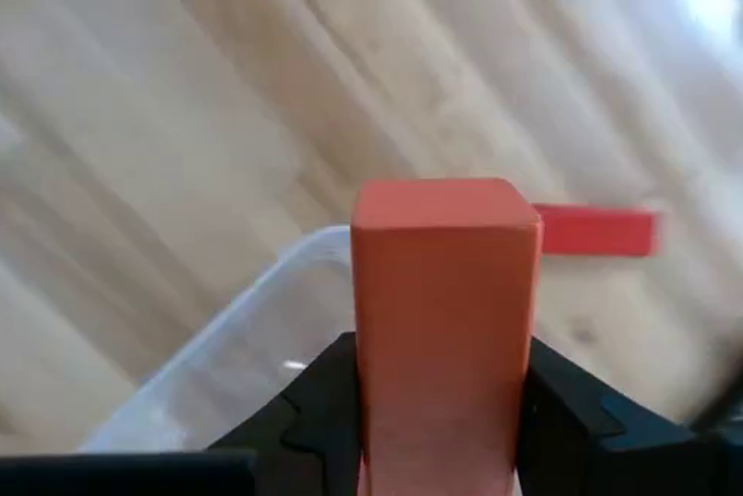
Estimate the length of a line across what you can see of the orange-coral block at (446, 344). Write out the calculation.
Real span ~ 2.8 cm
Endpoints: (358, 344), (529, 344)
Span in pixels = 529 - 358 = 171 px
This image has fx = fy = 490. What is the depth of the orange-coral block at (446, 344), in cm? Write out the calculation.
Distance = focal length * real span / span in pixels = 490 * 2.8 / 171 = 8.0 cm
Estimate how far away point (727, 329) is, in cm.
30.0
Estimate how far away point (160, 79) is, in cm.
21.4
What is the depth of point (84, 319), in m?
0.214
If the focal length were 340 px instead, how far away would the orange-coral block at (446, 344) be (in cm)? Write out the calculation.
Distance = focal length * real span / span in pixels = 340 * 2.8 / 171 = 5.6 cm
